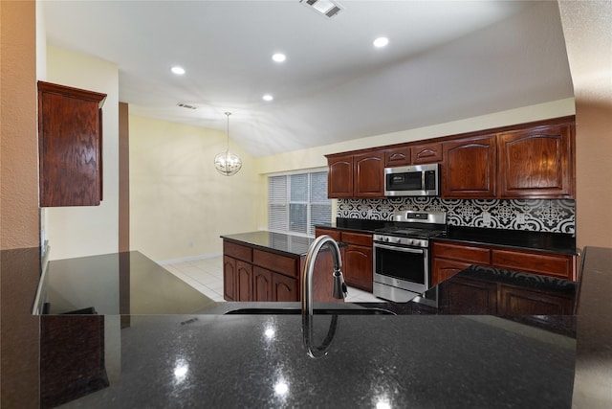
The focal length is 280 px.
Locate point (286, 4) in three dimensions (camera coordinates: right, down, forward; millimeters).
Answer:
(-153, -1560, 2180)

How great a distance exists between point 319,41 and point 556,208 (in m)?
3.06

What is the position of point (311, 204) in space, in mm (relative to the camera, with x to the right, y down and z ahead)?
(112, 0, 5930)

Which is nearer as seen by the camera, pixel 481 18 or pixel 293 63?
pixel 481 18

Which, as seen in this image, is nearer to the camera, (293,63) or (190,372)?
(190,372)

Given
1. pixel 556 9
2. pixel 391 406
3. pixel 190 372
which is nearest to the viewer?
pixel 391 406

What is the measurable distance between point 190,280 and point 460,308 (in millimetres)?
4478

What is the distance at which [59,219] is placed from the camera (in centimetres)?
290

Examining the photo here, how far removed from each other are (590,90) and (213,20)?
301 cm

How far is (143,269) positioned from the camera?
1.86 m

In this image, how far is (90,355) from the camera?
48cm

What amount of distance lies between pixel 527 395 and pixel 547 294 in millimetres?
963

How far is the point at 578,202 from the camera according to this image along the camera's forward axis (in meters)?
2.73

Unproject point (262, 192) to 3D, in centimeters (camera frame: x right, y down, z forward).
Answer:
(-111, -32, 713)

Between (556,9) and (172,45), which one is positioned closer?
(556,9)

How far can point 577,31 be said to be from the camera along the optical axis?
1.64 m

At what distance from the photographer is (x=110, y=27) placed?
251 centimetres

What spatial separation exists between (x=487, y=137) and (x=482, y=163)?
0.94ft

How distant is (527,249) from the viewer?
2664 millimetres

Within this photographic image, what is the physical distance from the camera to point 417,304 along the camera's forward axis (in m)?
1.04

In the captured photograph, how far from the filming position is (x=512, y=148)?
2971mm

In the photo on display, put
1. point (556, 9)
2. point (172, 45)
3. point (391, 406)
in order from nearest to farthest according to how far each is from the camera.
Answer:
point (391, 406) < point (556, 9) < point (172, 45)

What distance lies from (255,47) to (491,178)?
2.90 meters
